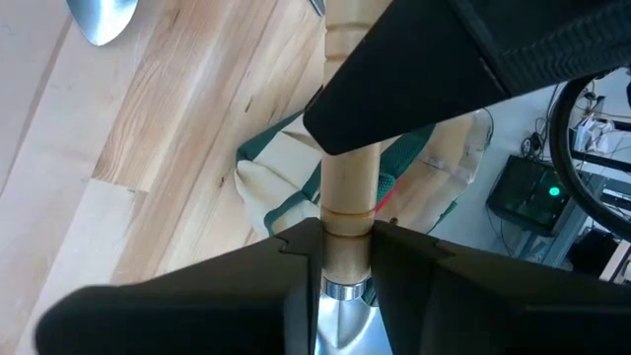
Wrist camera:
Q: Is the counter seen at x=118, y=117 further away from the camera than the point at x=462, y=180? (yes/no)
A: No.
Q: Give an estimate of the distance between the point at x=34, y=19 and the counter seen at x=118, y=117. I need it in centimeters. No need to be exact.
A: 7 cm.
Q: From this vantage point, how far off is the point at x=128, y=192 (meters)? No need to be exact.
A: 0.26 m.
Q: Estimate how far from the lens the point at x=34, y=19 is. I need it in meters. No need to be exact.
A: 0.20 m.
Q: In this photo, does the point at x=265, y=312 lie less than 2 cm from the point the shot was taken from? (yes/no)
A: No.
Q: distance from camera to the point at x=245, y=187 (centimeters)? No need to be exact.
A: 27 cm.
